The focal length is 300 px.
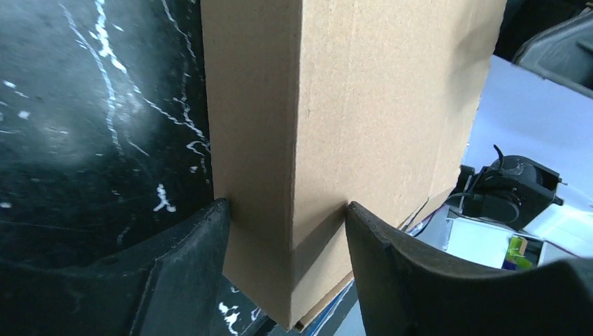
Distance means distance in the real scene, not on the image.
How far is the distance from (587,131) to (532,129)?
0.247 feet

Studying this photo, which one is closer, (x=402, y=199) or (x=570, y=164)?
(x=402, y=199)

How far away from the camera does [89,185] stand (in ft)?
0.370

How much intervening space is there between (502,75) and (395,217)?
21.09 inches

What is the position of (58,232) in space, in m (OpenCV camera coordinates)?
(-0.085, 0.023, 0.109)

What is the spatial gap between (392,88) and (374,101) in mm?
18

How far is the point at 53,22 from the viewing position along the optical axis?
9.2 cm

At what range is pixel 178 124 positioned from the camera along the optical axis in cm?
13.3

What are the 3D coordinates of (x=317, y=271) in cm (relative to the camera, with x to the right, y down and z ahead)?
(1.2, 4.8, 14.4)

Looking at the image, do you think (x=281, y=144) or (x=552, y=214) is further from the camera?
(x=552, y=214)

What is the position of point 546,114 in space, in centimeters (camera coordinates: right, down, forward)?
(47.2, -10.4, 55.1)

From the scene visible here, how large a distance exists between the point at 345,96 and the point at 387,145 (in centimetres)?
5.6

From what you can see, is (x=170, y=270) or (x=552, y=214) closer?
(x=170, y=270)

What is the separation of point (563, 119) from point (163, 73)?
68.6 cm

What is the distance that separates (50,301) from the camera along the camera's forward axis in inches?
1.71

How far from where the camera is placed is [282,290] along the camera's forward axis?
0.134 m

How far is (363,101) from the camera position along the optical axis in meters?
0.130

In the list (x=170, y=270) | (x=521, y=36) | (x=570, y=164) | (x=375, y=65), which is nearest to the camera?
(x=170, y=270)

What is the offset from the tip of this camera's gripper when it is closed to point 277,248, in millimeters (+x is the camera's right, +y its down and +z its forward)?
(-3, 15, -23)

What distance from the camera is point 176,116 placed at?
13.2cm

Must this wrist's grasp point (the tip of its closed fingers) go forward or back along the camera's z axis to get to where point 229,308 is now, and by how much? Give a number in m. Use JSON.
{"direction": "forward", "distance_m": 0.048}

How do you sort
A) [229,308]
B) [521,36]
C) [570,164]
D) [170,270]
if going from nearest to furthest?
[170,270], [229,308], [521,36], [570,164]

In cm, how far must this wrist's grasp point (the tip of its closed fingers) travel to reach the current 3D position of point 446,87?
14.9

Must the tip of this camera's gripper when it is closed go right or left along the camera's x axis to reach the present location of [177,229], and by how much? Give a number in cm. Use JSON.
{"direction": "left", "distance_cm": 3.6}

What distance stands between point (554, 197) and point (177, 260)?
1.393 feet

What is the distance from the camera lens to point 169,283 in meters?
0.077

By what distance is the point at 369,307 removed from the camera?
0.342ft
